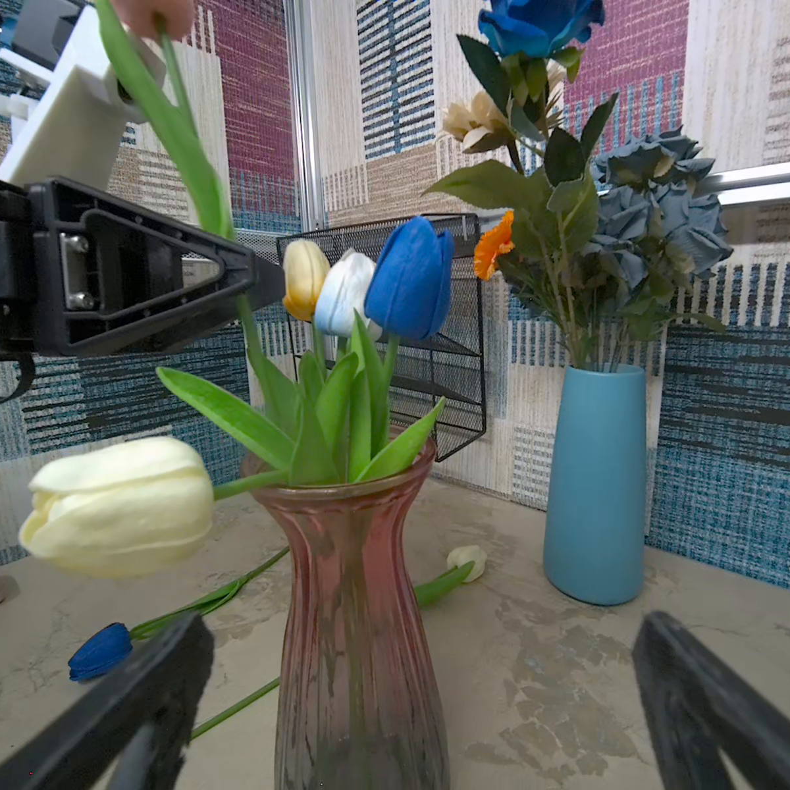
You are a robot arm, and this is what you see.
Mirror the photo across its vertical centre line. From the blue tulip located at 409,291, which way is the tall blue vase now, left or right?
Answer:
Left.
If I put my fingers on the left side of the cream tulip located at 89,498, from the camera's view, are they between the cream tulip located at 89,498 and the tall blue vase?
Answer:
No.
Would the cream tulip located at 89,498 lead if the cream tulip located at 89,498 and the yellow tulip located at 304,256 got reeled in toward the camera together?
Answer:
Yes.
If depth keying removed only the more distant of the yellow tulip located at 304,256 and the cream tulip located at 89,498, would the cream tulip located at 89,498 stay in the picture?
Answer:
Yes.
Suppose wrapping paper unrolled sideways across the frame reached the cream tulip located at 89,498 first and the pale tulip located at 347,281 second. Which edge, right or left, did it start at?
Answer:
Left.
